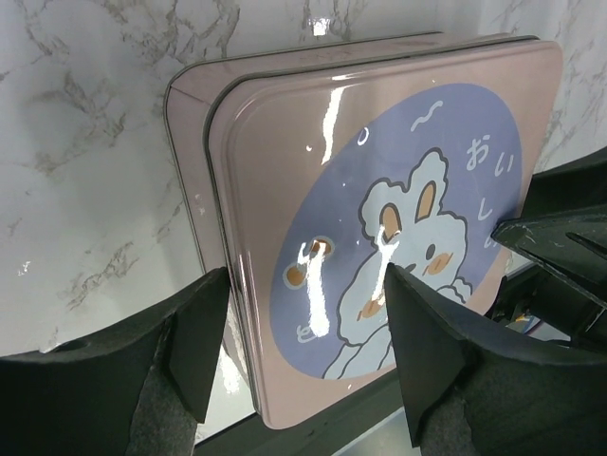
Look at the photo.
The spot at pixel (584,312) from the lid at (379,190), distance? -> 15.8 inches.
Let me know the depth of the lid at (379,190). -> 6.0 inches.
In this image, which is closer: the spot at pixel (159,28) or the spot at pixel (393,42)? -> The spot at pixel (159,28).
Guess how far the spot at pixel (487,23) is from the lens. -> 9.5 inches.
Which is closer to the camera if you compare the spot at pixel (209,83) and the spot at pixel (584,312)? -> The spot at pixel (209,83).
